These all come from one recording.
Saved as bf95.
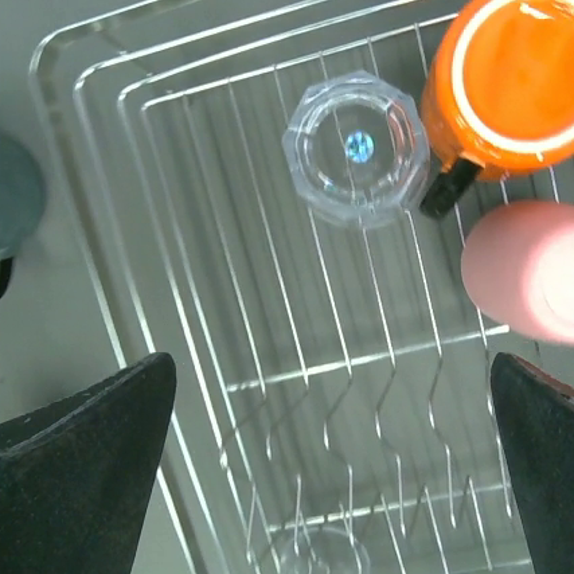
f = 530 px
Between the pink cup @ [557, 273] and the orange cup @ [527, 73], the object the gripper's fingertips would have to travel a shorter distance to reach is the pink cup.
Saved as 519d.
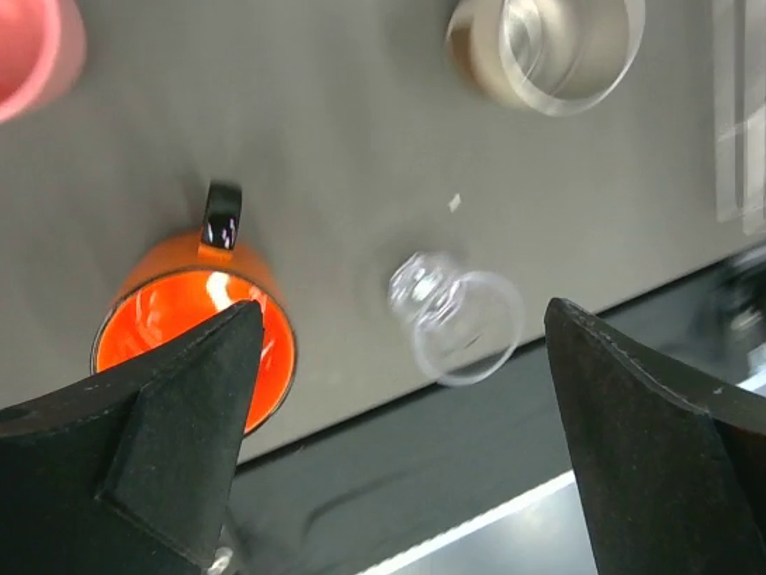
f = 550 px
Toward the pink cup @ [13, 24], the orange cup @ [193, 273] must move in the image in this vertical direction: up.
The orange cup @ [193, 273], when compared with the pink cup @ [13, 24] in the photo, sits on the right.
